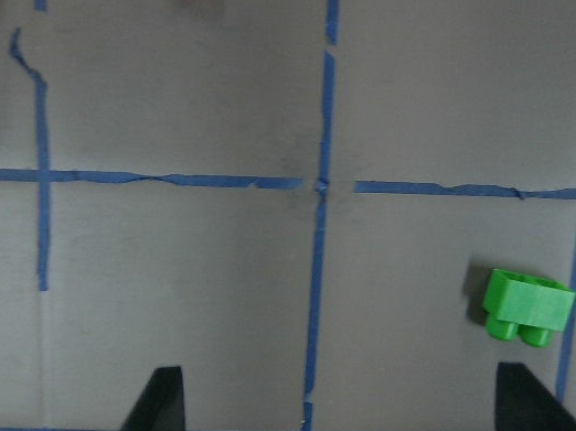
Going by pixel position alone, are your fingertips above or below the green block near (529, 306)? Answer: below
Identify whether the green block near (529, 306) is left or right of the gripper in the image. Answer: right
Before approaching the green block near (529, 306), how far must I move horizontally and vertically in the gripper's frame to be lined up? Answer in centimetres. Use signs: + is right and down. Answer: 18.5, 6.7
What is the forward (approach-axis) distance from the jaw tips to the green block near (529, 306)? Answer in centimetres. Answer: 27.5
